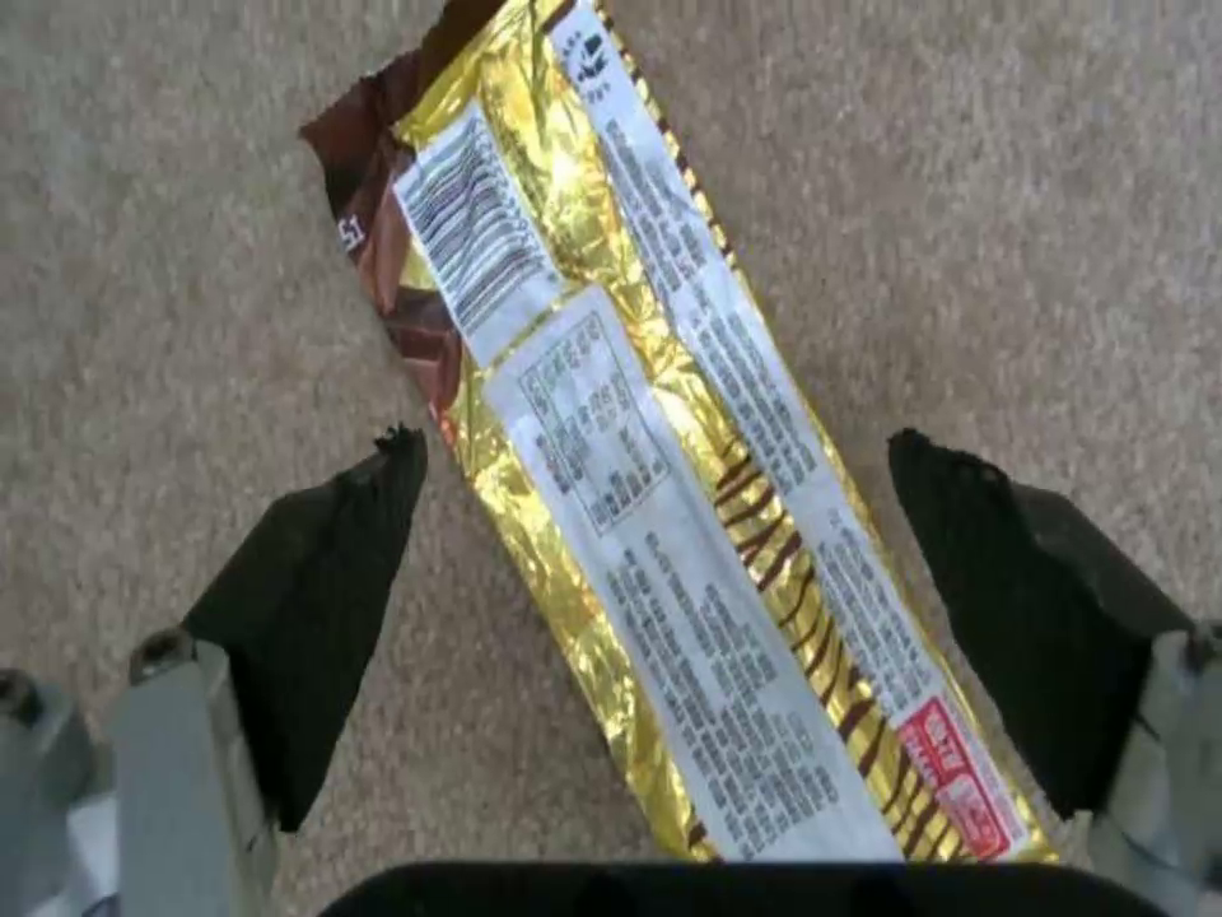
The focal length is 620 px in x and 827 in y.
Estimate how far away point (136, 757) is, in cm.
6.4
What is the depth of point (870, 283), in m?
0.154
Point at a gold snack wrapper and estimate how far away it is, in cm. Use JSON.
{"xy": [532, 237], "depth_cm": 14.8}
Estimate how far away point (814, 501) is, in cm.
14.8
